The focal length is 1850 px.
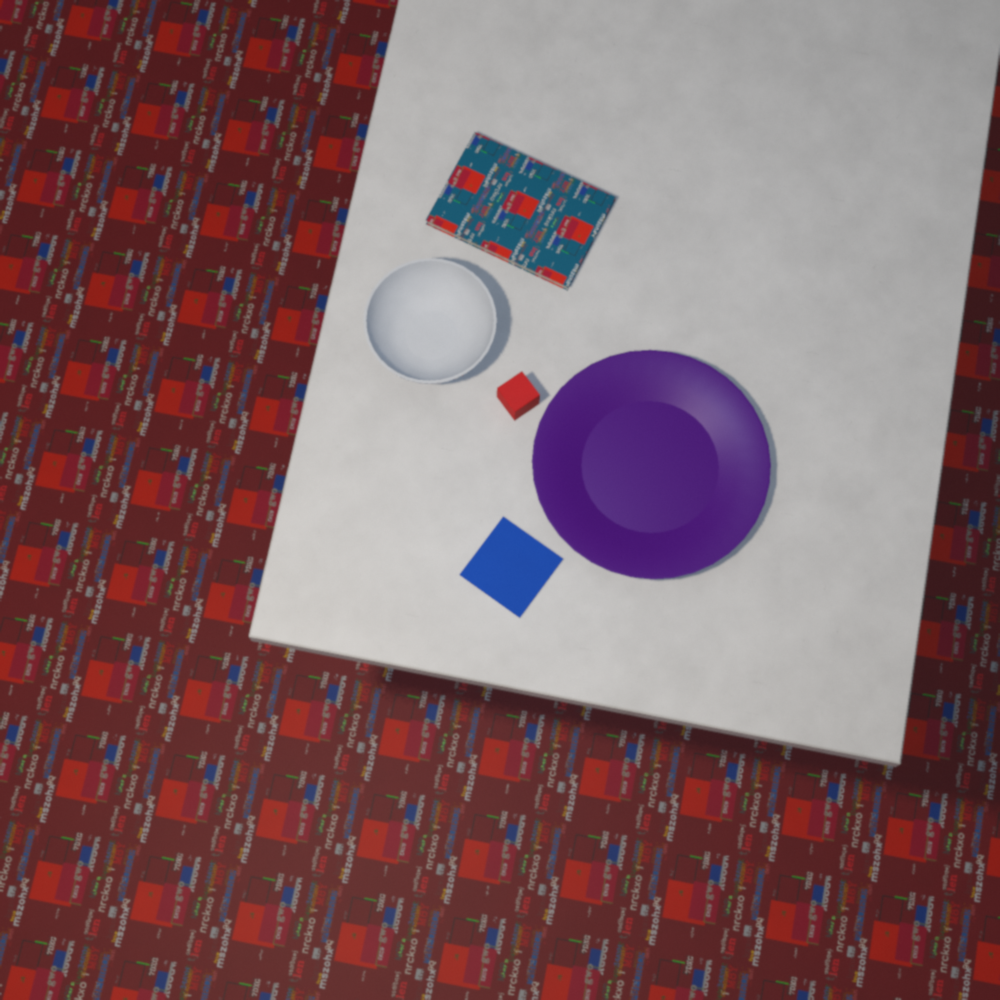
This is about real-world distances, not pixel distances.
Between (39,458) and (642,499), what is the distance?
1.239 m

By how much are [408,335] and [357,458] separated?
0.517ft

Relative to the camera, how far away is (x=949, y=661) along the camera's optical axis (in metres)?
2.869

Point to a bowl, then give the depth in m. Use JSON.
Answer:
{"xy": [430, 321], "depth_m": 2.147}

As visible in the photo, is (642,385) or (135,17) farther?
(135,17)

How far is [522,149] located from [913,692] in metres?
1.141

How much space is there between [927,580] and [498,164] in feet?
3.640

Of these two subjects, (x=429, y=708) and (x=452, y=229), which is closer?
(x=452, y=229)

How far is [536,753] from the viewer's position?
2.830m

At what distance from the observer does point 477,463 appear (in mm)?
2107

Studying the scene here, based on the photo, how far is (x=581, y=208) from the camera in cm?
217.6

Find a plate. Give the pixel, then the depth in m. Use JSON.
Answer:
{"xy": [651, 464], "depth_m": 2.103}

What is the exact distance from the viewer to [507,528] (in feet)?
6.839

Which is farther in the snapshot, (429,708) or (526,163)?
(429,708)

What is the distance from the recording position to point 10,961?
2747mm

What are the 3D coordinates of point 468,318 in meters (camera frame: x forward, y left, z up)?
(2.142, 0.036, 0.210)

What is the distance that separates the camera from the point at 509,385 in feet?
6.872

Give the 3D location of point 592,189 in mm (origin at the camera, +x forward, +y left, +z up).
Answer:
(2182, -109, 366)

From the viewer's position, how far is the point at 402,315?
7.044ft
